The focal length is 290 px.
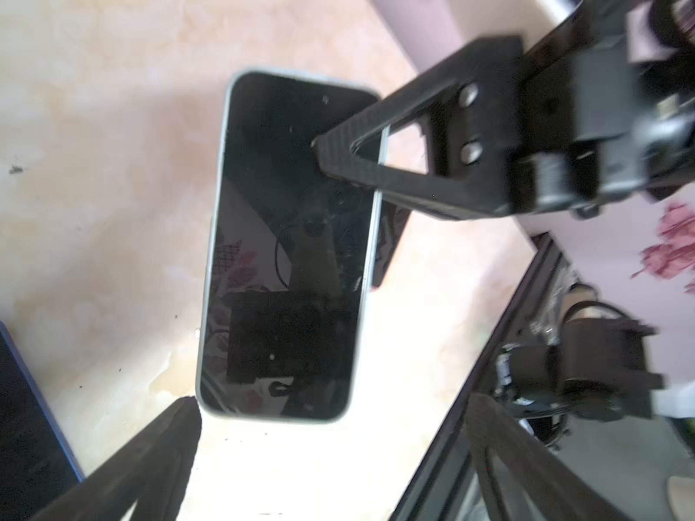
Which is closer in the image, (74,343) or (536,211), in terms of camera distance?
(536,211)

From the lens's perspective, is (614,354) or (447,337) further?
(447,337)

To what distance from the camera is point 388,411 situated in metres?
0.314

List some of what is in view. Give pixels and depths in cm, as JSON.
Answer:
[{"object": "phone", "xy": [284, 252], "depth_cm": 13.0}]

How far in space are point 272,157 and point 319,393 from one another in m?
0.102

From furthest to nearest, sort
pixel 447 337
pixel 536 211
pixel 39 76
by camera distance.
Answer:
pixel 447 337
pixel 39 76
pixel 536 211

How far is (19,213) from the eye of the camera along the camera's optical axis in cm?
20.3

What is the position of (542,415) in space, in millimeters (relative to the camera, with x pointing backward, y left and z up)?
(-381, -238, -177)

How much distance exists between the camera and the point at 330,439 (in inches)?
10.85

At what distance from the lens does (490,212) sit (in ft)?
0.401

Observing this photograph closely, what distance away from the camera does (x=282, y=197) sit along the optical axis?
0.420ft

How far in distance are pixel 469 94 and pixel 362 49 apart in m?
0.444

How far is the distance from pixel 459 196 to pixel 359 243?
0.150 ft

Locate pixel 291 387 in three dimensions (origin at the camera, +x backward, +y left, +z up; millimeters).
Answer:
(-134, 26, -54)

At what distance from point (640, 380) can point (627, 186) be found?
0.920 feet

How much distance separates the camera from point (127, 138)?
0.835 feet

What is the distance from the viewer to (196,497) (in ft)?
0.706

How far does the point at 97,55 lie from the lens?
26.0cm
